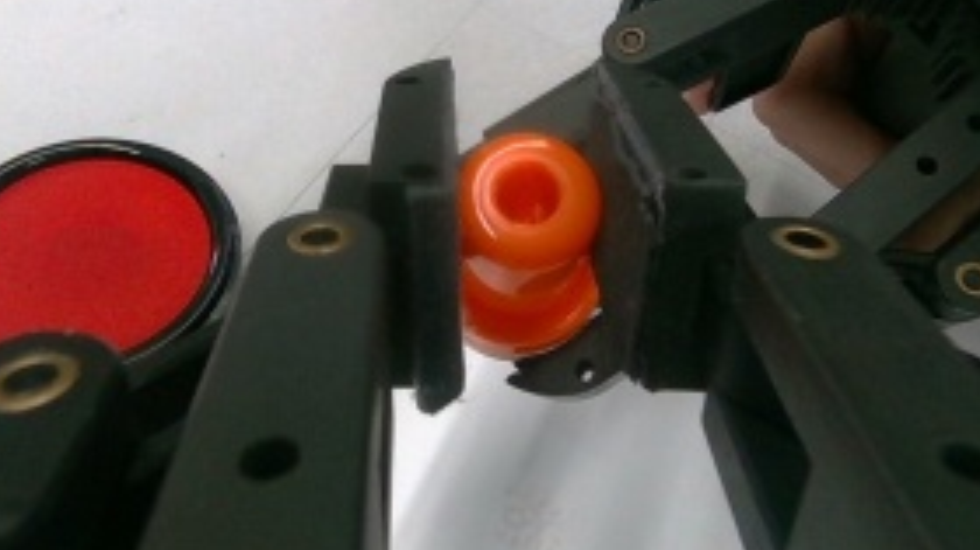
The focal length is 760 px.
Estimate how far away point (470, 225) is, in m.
0.100
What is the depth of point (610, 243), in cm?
9.8
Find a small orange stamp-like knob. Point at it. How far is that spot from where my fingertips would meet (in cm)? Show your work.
Where the fingertips would meet: pixel (502, 167), depth ≈ 10.8 cm
Small orange stamp-like knob: pixel (526, 183), depth ≈ 10.5 cm
Forward = object depth − fingertip depth = 10.5 − 10.8 = -0.3 cm
Right of the fingertips ≈ 0.3 cm
Down from the fingertips ≈ 0.2 cm
Straight-line distance = √(forward² + right² + down²) = √((-0.3)² + 0.3² + 0.2²) = 0.5 cm
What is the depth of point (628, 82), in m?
0.103
